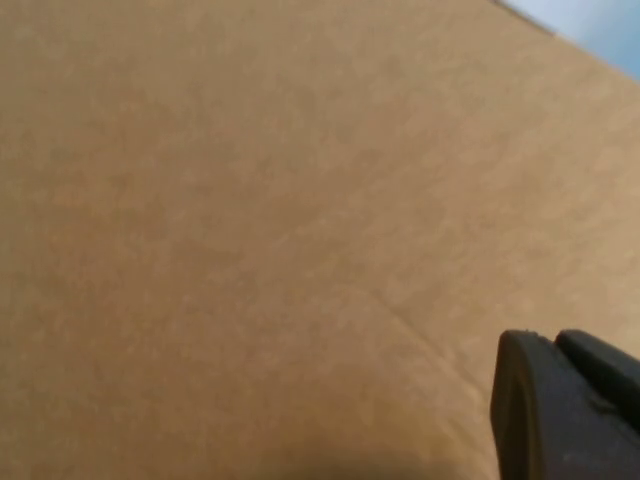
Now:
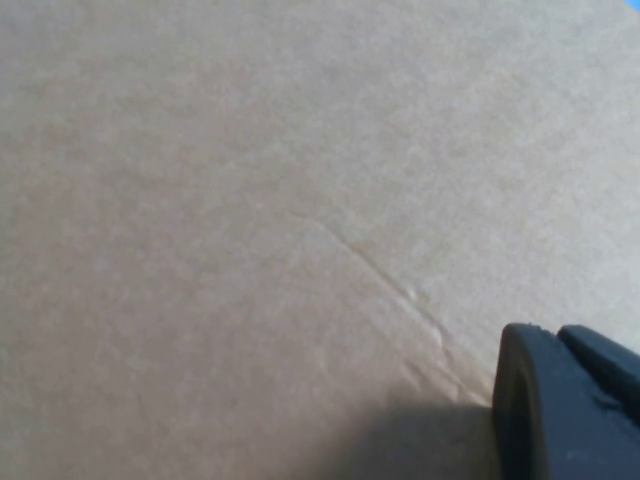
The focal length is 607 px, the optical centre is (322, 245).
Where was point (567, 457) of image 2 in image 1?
on the gripper
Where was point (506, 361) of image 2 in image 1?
on the gripper
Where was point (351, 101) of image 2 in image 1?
[389, 181]
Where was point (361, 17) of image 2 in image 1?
[397, 107]
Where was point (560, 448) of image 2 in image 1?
on the gripper
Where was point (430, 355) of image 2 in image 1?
[466, 411]
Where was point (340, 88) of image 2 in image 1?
[379, 170]
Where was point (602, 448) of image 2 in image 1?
on the gripper
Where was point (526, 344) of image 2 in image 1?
on the gripper
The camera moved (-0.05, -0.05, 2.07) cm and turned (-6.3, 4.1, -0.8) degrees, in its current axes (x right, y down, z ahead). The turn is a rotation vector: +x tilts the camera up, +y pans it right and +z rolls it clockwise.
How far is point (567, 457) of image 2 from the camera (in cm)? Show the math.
In image 1: it moves with the camera, so can't triangulate
Estimated depth ≈ 7.4 cm
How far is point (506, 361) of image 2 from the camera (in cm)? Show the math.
In image 1: it moves with the camera, so can't triangulate
Estimated depth ≈ 11.5 cm
